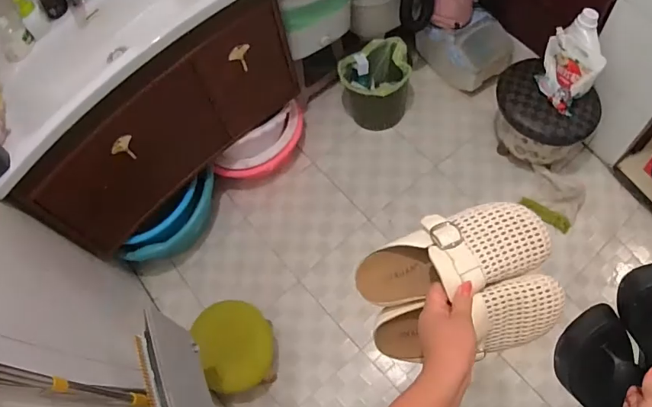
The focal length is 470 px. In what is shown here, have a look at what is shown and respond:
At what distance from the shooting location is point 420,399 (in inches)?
16.03

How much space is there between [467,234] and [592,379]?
26.3cm

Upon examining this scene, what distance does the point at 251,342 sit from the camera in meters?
1.344

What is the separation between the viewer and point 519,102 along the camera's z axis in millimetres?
1278

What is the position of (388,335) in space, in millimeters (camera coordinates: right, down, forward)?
(76, 165, 570)

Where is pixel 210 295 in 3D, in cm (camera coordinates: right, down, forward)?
(-39.7, 29.3, 154.1)

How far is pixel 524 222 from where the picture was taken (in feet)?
1.736

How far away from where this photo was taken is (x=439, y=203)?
1.521m

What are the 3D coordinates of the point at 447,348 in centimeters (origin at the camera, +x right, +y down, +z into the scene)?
(11.7, 14.1, 43.3)

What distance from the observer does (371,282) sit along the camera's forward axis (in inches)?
22.44

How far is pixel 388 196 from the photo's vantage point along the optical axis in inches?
61.66

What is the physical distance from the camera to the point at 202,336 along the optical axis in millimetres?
1366

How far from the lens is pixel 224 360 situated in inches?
52.65
